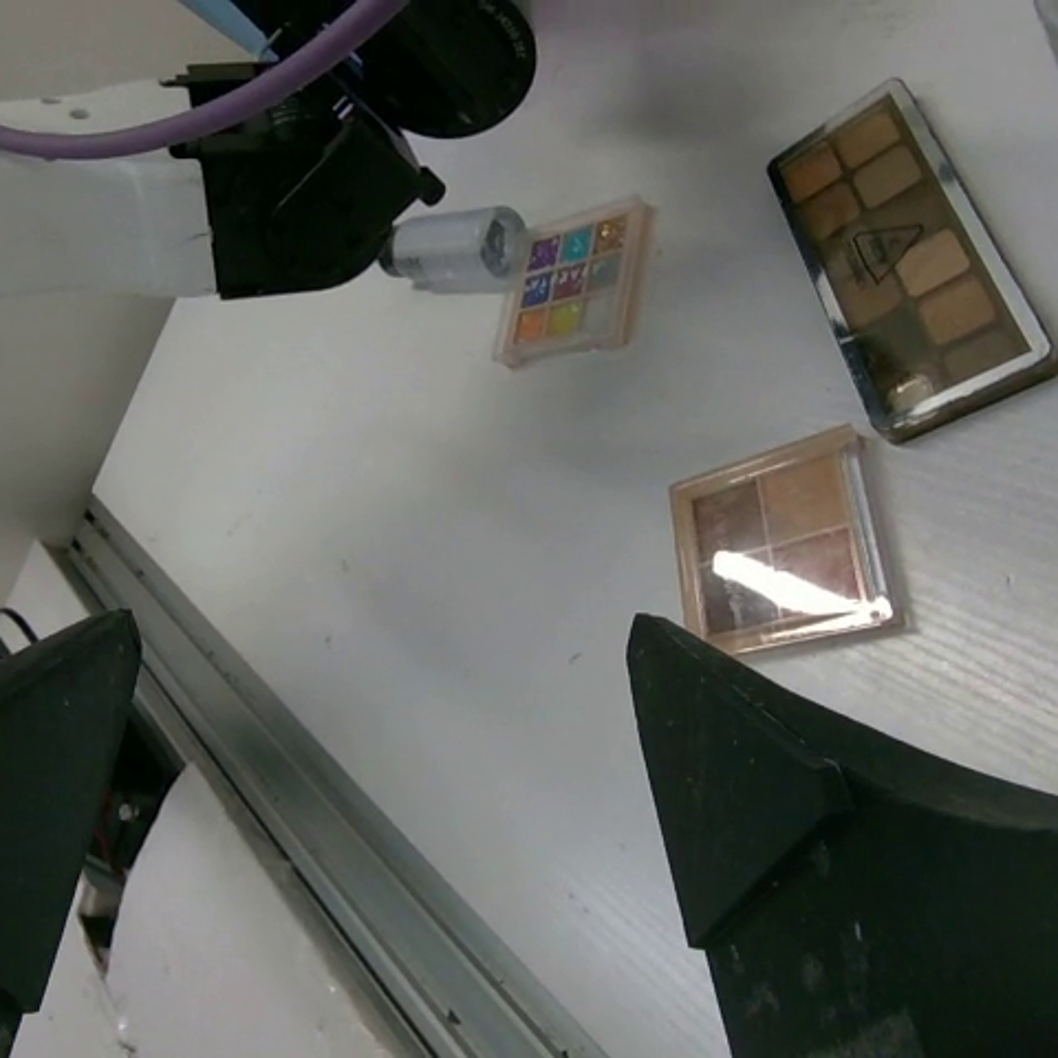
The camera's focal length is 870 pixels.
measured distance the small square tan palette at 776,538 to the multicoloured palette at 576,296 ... 160 millimetres
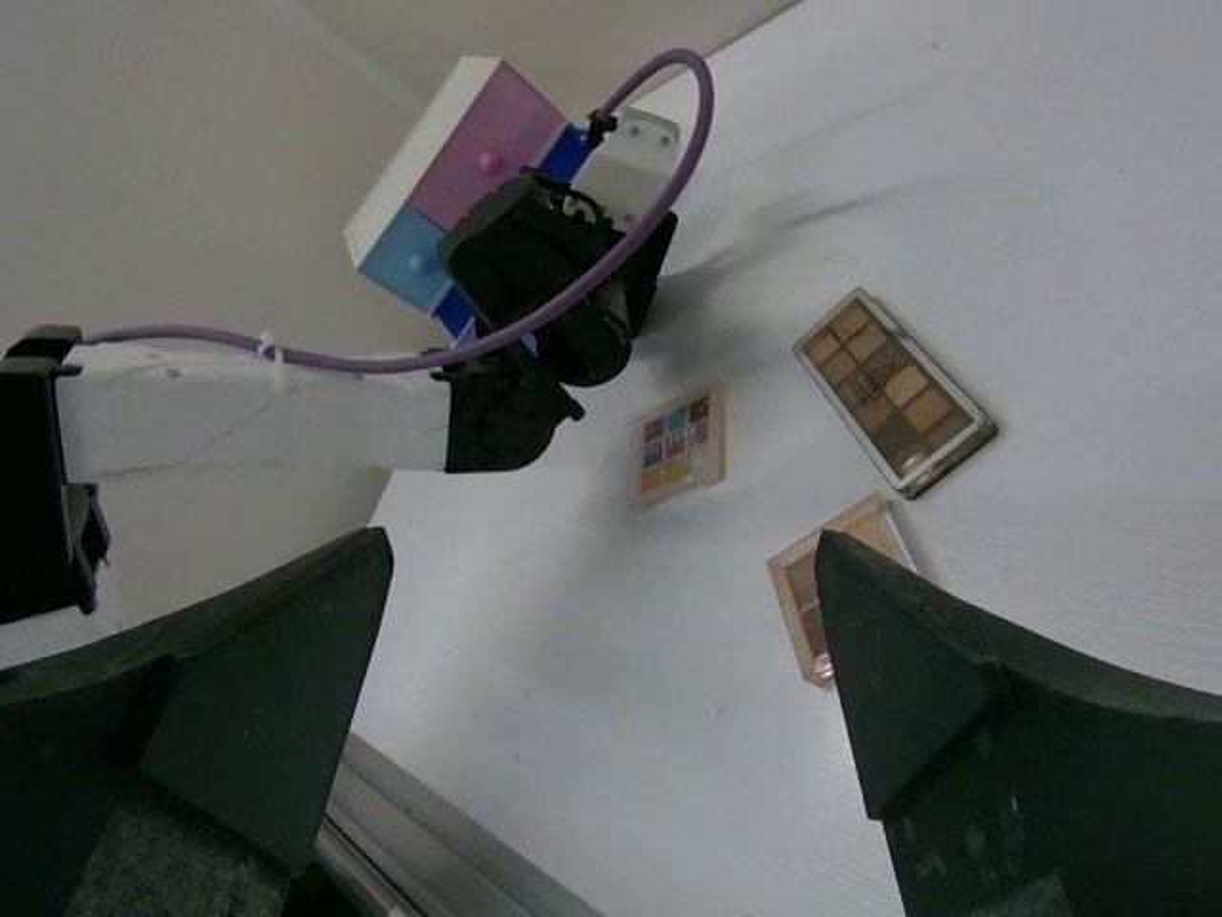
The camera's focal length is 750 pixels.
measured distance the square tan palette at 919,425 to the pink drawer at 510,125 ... 495 millimetres
